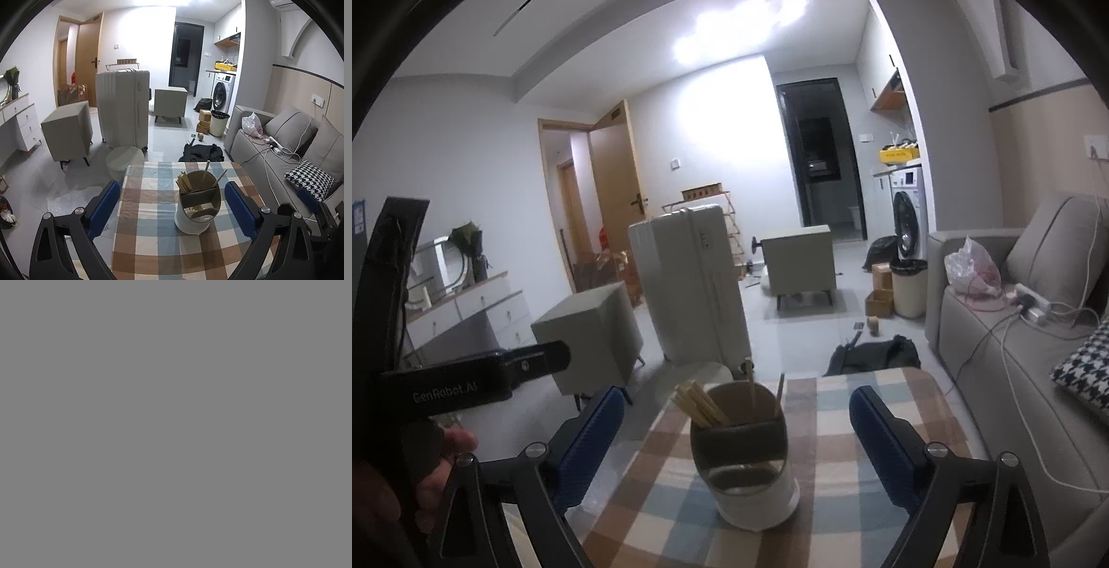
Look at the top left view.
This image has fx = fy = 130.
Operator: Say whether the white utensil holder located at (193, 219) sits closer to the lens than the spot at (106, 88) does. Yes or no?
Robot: Yes.
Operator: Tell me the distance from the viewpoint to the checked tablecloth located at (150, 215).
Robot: Around 39.1 cm.
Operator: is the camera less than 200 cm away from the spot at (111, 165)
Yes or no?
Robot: Yes.
